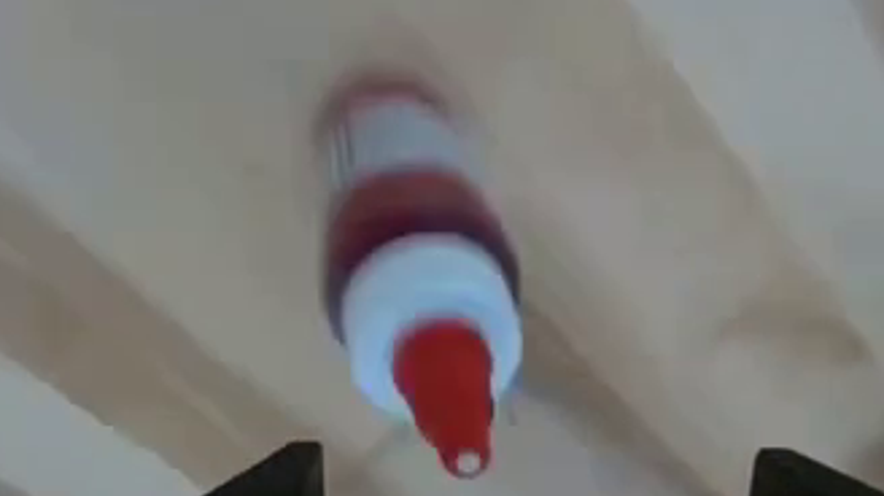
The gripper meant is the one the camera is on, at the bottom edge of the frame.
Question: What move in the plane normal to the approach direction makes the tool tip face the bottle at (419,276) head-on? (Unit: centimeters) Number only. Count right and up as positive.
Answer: [-1.7, +1.6]

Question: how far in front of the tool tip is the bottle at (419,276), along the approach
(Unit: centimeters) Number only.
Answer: 3.4

